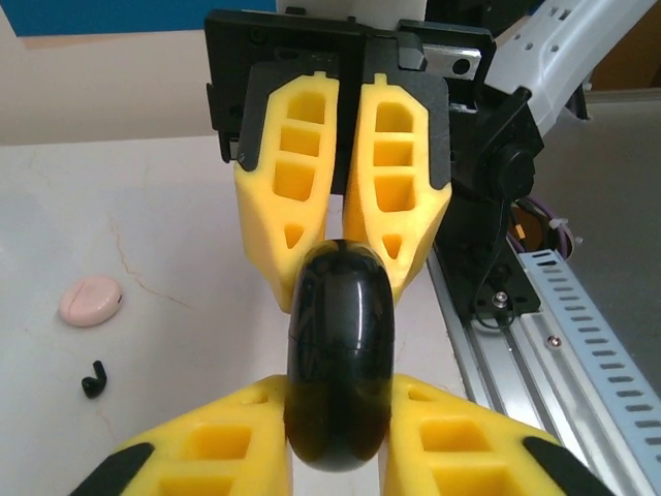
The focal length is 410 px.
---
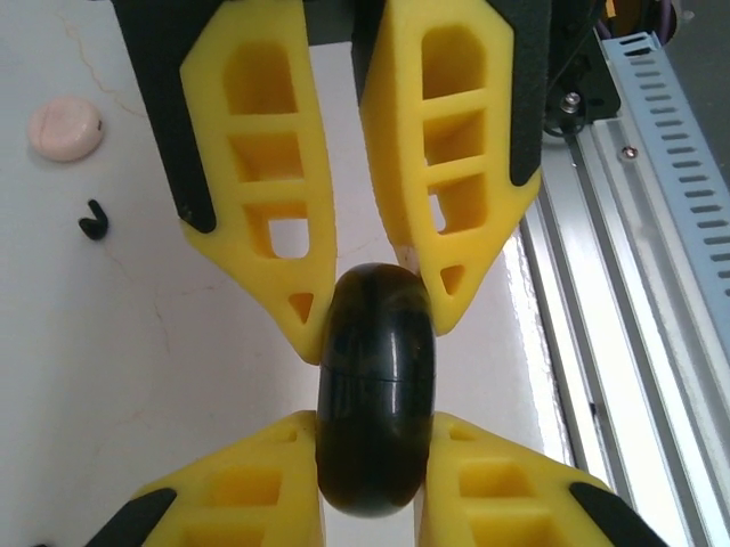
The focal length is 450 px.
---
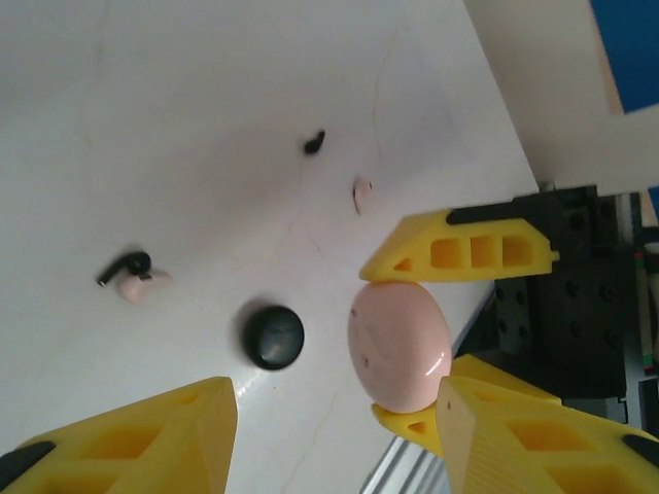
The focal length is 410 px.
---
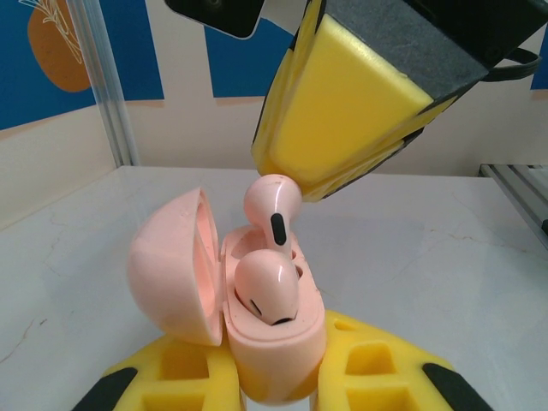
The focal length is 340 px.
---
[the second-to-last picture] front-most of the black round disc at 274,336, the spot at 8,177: spot at 8,177
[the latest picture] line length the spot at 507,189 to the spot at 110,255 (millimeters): 561
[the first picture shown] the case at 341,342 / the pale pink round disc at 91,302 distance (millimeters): 338
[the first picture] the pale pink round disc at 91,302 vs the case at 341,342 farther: pale pink round disc
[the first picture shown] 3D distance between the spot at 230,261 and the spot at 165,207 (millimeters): 131
